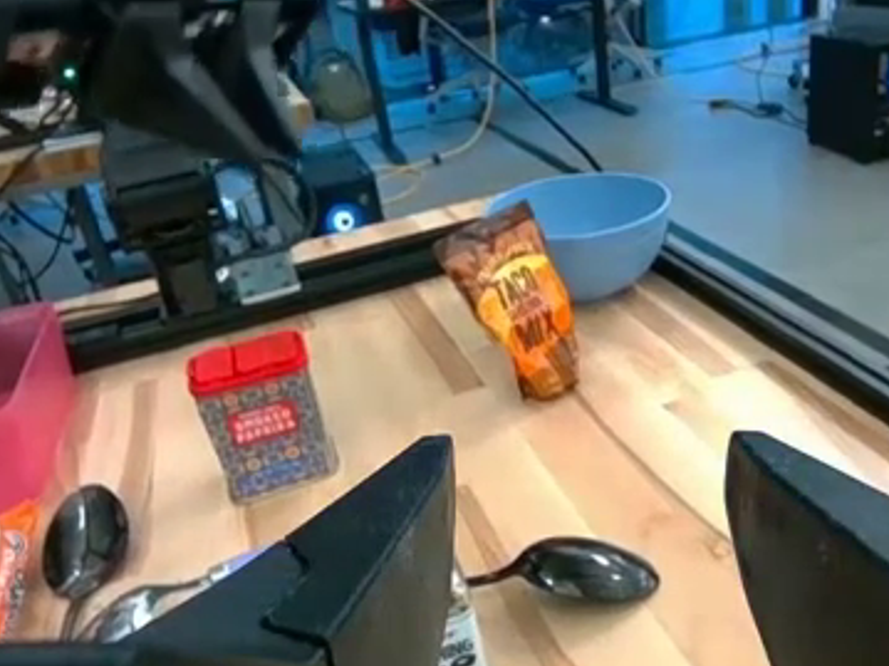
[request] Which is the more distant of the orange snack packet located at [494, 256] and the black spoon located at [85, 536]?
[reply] The orange snack packet.
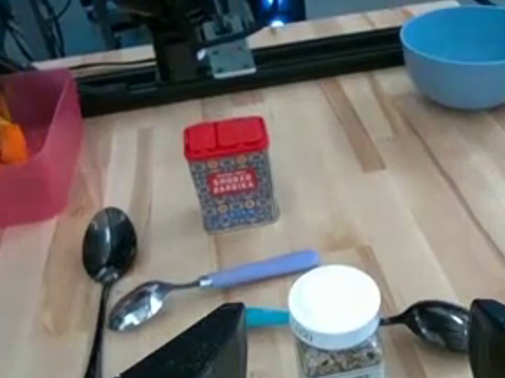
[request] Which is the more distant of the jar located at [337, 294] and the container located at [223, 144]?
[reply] The container.
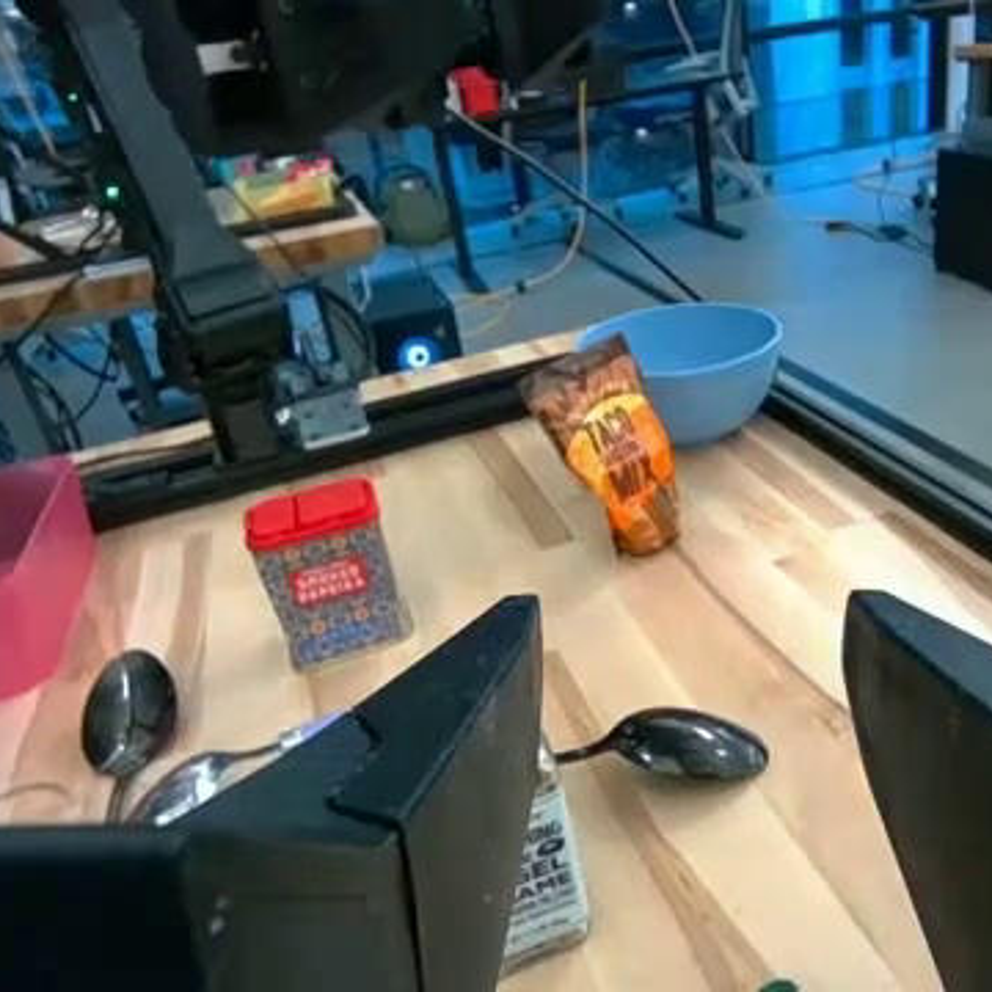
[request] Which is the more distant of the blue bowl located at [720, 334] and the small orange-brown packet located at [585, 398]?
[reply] The blue bowl.
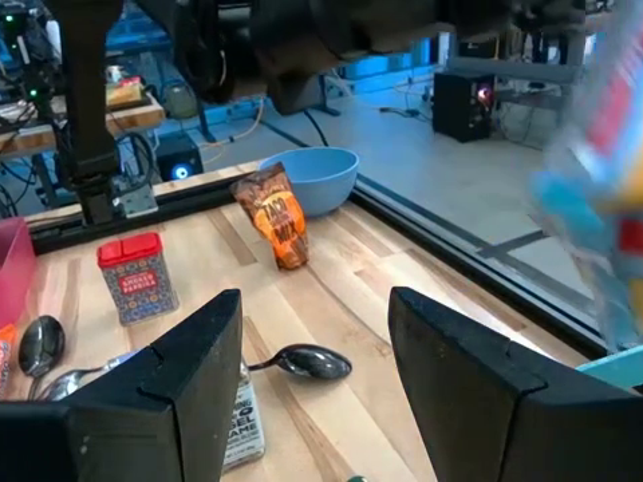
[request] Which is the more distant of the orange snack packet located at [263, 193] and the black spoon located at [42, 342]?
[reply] The orange snack packet.
